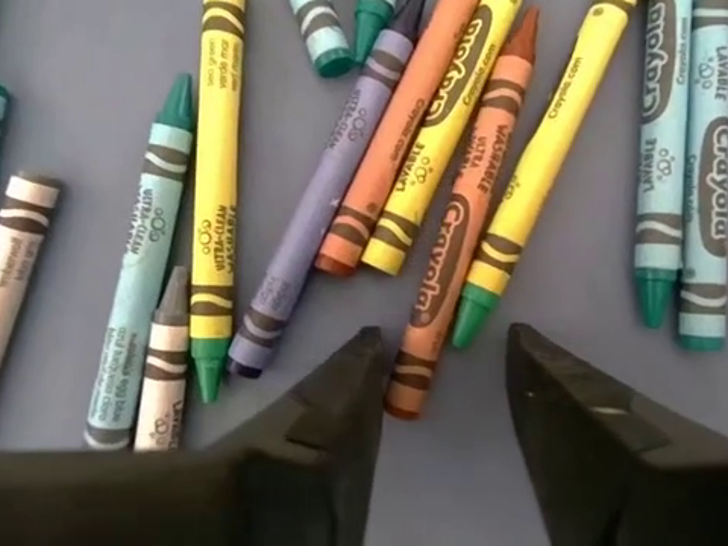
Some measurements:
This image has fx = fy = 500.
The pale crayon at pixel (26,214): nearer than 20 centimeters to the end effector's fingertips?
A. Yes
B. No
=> A.
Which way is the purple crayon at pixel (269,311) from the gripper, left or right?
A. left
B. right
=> A.
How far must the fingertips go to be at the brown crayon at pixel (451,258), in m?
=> 0.022 meters
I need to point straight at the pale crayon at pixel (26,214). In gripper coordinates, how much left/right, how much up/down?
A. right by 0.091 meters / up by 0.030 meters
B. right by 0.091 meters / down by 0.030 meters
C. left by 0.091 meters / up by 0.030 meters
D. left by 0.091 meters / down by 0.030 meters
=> C.
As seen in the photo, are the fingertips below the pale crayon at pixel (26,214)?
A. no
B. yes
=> B.
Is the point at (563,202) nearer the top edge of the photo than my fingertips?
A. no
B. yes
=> B.
